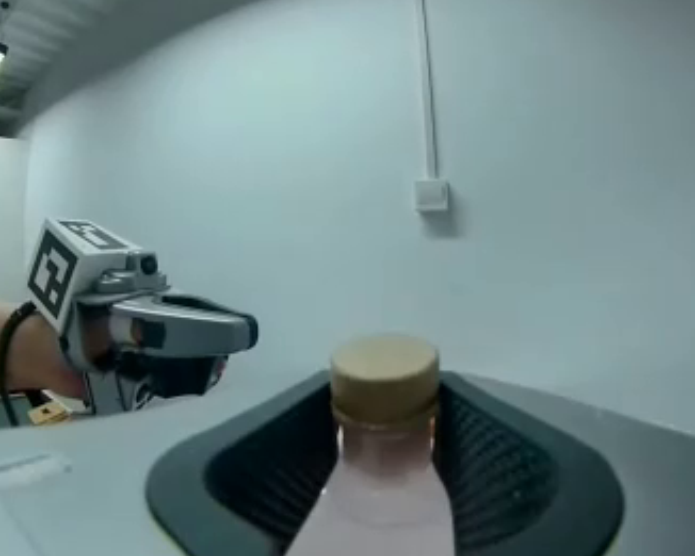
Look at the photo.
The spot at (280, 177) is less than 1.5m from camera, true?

Yes.

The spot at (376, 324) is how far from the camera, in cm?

Around 99.3cm.

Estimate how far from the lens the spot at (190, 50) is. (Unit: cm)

Around 119.2cm.

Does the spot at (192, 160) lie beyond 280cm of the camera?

No.

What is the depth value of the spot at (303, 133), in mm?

Around 1012mm.

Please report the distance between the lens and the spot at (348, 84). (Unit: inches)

Around 36.7in.

